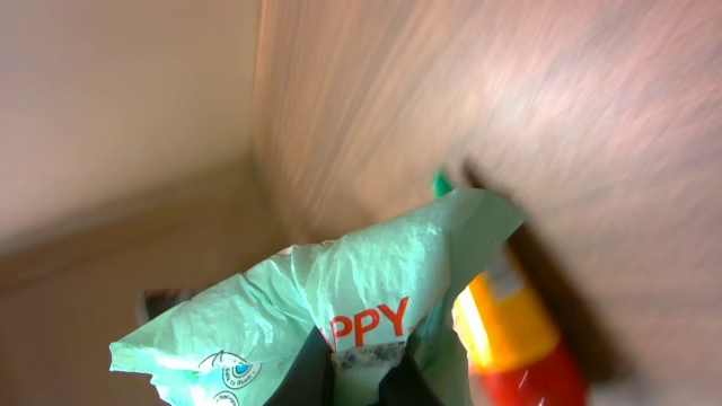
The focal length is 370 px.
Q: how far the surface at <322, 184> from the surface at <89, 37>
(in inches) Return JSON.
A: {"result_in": 13.4}
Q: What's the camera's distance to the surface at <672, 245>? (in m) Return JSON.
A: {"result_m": 0.170}
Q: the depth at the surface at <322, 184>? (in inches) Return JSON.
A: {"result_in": 22.2}
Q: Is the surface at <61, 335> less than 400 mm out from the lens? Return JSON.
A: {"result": false}
